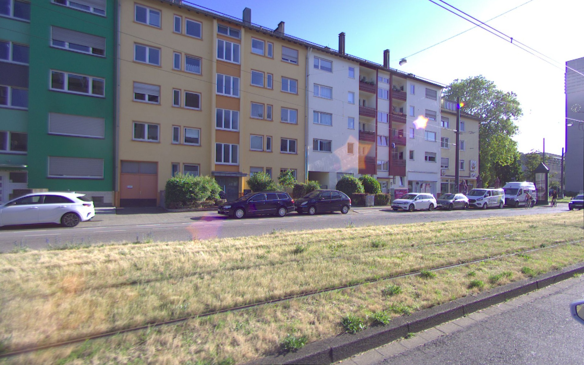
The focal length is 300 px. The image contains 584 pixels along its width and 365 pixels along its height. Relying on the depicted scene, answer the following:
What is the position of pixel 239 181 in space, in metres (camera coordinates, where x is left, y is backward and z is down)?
(4.82, -26.39, -0.28)

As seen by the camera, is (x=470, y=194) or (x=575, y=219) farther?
(x=470, y=194)

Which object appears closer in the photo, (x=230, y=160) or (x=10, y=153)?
(x=10, y=153)

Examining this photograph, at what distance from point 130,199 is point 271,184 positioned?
35.0 ft

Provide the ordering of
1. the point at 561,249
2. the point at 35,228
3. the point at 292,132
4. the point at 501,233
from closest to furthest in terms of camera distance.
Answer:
the point at 561,249 → the point at 501,233 → the point at 35,228 → the point at 292,132

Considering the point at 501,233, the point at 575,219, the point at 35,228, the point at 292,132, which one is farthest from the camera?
the point at 292,132

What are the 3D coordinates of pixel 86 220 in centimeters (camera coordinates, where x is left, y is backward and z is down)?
(957, -1378, 161)

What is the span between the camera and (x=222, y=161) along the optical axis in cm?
2557

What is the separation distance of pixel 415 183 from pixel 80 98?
1432 inches

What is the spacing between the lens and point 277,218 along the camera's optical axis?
50.8 feet

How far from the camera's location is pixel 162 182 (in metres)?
23.5

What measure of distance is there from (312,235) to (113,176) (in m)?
19.5

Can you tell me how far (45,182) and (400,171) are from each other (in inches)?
1377

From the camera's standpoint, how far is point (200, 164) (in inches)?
983

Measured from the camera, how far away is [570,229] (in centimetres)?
968

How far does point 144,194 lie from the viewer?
2296 centimetres

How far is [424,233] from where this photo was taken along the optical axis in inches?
329

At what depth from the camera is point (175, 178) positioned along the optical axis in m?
19.6

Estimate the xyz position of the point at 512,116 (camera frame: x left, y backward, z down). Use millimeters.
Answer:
(-38077, -52279, -11536)

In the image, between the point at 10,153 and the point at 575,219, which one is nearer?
the point at 575,219

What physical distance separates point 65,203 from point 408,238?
45.4 ft

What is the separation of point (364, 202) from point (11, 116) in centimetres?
2665

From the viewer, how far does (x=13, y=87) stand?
946 inches
